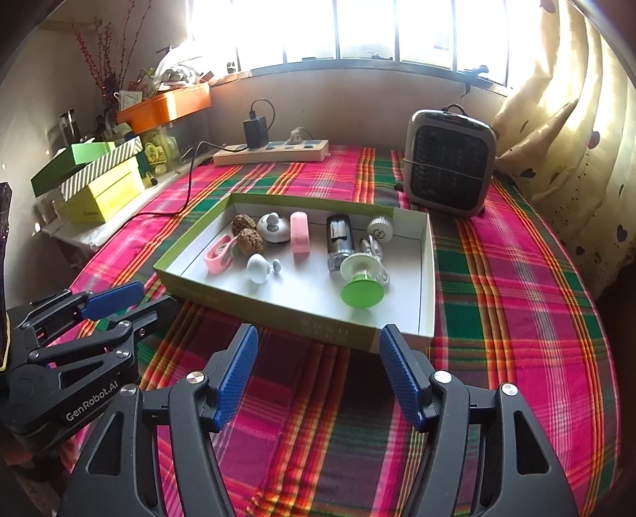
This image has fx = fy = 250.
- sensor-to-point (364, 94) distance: 18.2 inches
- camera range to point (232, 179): 16.6 inches
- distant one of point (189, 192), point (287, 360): point (189, 192)
